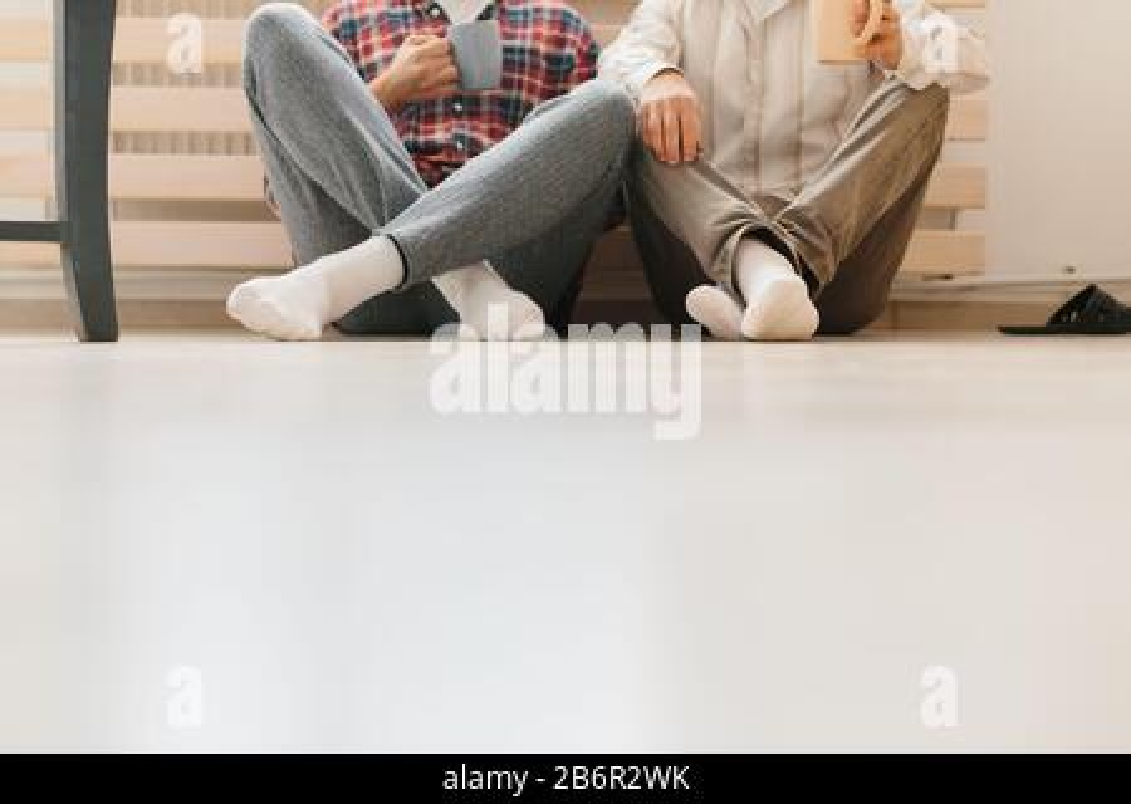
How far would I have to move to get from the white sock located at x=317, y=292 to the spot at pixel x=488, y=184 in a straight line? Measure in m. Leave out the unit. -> 0.34
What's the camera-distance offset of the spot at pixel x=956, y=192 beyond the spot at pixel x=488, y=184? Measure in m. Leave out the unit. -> 0.81
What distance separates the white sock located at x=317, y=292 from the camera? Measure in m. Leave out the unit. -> 3.85
